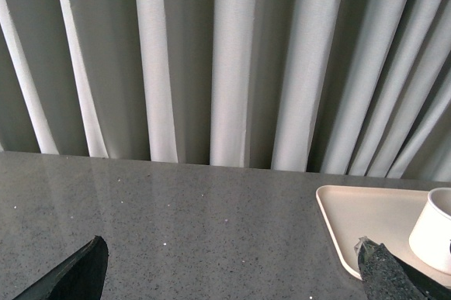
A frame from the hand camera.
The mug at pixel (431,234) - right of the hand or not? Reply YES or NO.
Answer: YES
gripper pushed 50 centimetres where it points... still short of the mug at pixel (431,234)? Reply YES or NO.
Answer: NO
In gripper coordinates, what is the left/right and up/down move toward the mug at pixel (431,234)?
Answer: right: 28.6 centimetres; down: 18.5 centimetres
